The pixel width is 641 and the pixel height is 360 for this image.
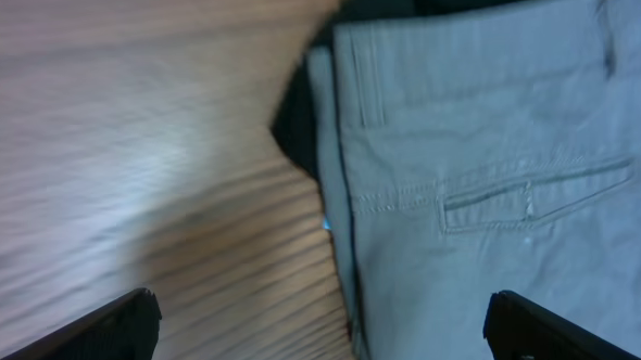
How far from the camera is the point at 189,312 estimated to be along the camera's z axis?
7.29 inches

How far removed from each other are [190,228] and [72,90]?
0.293 feet

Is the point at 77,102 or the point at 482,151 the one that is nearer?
the point at 77,102

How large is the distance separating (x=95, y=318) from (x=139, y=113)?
13.5 cm

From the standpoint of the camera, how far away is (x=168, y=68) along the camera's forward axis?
188mm

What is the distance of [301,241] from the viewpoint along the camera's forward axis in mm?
207

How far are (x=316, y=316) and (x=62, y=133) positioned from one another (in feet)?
0.541

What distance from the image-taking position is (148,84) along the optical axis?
18.4 centimetres

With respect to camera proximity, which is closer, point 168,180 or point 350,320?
point 168,180

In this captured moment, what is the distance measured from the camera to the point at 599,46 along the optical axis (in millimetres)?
198

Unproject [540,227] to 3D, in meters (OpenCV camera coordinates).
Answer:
(0.138, 0.030, 0.218)

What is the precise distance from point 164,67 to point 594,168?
260 millimetres

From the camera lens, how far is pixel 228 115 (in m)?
0.197

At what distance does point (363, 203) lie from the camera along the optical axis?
0.630ft

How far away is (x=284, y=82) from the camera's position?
8.21 inches

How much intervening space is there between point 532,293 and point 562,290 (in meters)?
0.021

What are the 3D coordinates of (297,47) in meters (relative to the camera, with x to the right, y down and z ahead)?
(-0.014, -0.080, 0.212)

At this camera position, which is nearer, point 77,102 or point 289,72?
point 77,102

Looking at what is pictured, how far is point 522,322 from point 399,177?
0.390ft

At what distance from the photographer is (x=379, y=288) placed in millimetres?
197

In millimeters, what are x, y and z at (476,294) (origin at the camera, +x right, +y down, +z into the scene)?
(95, 70, 212)
